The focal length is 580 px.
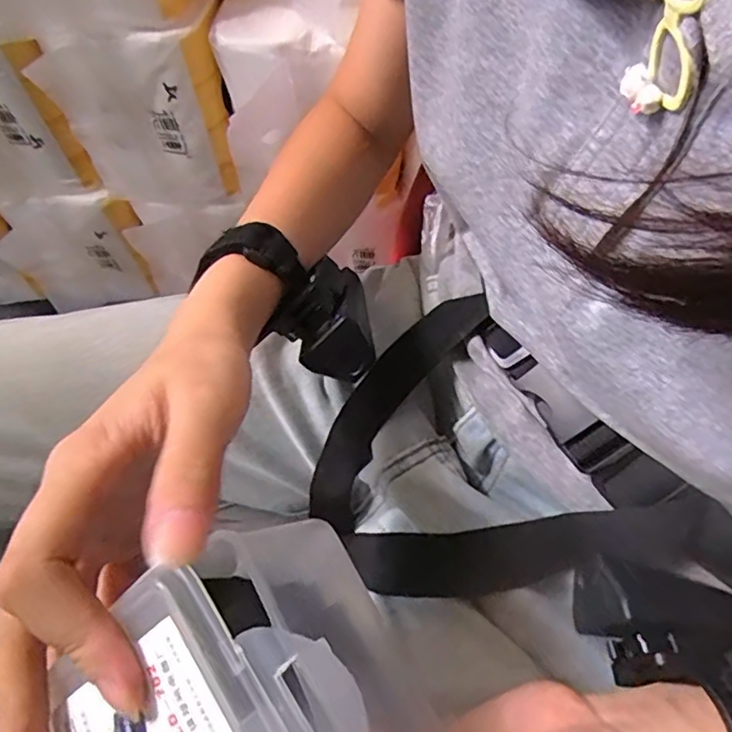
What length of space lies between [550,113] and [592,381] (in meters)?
0.10

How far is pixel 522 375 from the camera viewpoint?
0.947 feet

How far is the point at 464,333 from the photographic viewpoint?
30.8 cm

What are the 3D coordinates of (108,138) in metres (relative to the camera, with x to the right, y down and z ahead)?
(-0.251, -0.223, 0.529)

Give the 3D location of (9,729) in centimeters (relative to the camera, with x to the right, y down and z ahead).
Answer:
(-9.7, 9.8, 16.4)

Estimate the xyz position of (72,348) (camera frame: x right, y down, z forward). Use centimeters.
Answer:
(-17.6, -1.1, 33.7)

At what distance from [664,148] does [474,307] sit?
14.5 centimetres

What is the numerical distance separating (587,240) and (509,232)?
4.7cm

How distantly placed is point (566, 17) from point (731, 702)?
0.23 meters

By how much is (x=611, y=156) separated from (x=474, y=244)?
0.13 meters

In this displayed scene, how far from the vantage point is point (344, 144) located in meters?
0.34

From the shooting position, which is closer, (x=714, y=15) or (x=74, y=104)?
(x=714, y=15)

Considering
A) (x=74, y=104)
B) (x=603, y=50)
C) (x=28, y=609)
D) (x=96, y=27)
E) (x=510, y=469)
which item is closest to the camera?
(x=28, y=609)

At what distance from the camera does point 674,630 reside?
9.83 inches

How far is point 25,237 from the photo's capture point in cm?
63.2

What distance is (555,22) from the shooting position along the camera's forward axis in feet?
0.61

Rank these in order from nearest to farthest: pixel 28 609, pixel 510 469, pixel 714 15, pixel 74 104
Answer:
pixel 714 15, pixel 28 609, pixel 510 469, pixel 74 104

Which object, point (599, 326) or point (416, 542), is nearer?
point (599, 326)

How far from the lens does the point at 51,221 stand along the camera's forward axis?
2.080ft

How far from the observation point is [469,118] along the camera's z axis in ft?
0.79

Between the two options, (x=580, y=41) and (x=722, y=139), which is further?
(x=580, y=41)

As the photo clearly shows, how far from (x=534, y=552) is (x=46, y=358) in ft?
0.94

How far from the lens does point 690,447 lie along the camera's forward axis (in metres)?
0.22
